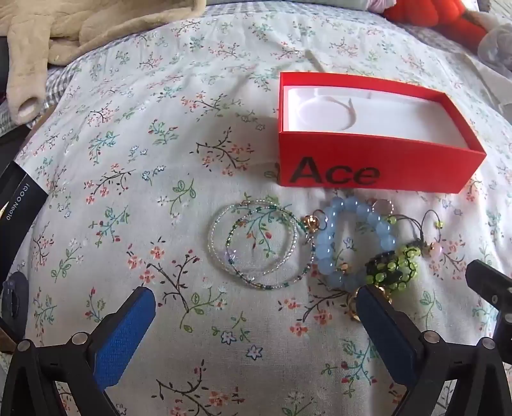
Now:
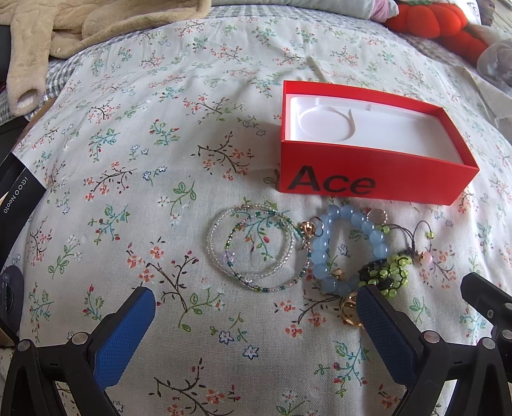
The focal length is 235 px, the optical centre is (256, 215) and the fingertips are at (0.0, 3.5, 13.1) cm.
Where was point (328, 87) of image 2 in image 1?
[327, 77]
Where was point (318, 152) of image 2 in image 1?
[317, 142]
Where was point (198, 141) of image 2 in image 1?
[197, 138]
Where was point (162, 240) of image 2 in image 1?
[162, 240]
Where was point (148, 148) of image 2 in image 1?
[147, 149]
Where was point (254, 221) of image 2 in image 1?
[255, 216]
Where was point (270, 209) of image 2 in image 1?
[271, 204]
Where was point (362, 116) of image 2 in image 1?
[363, 105]
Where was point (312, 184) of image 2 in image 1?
[314, 176]
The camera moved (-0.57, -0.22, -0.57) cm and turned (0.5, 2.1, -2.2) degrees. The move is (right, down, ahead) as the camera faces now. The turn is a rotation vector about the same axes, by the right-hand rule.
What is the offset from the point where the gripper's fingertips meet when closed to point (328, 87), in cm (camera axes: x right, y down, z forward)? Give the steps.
Match in image 1: (327, 77)
Lens distortion: too large to triangulate
Estimated depth ≈ 19.4 cm
Right of the camera ≈ 6.9 cm
Down from the camera ≈ -12.3 cm
Offset = (right, down, depth) - fingertips = (6.9, -12.3, 19.4) - (0.0, 3.5, 13.1) = (6.9, -15.8, 6.3) cm
Would the fingertips close on that exact spot? no
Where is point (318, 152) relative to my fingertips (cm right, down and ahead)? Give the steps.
Match in image 1: (317, 142)
Lens distortion: small
Without the rotation = (317, 142) rotated by (-0.5, -2.1, 2.2) degrees = (310, 147)
Disparity in x = 310 - 318 = -8 px, too small to triangulate
Estimated depth ≈ 15.4 cm
Right of the camera ≈ 4.2 cm
Down from the camera ≈ -4.4 cm
Offset = (right, down, depth) - fingertips = (4.2, -4.4, 15.4) - (0.0, 3.5, 13.1) = (4.2, -7.9, 2.3) cm
Would the fingertips close on that exact spot? no
